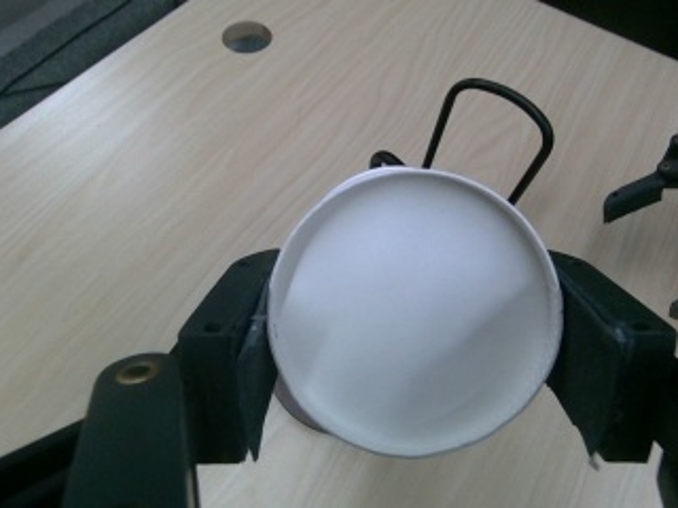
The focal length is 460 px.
**Question:** How much distance separates the camera from pixel (564, 212) (mm)? Number only.
**Answer:** 371

**Question:** Which has the lower depth value, pixel (632, 477) or pixel (149, 191)?
**Answer:** pixel (632, 477)

**Question:** Say which is more distant from the camera: pixel (204, 62) or pixel (378, 371).
**Answer:** pixel (204, 62)

**Question:** So is pixel (615, 149) further from the camera than 180 millimetres, would you say? Write 1 for yes and 0 for no.
**Answer:** 1

**Question:** Would you say pixel (382, 432) sits under 50 millimetres away from the camera? Write 1 for yes and 0 for no.
**Answer:** 0

**Question:** What is the Euclidean distance between pixel (378, 371) and pixel (564, 212) (mm)? Number only.
**Answer:** 341

**Question:** How distant is pixel (149, 191) from pixel (615, 149) (mm)? Number only.
**Answer:** 406

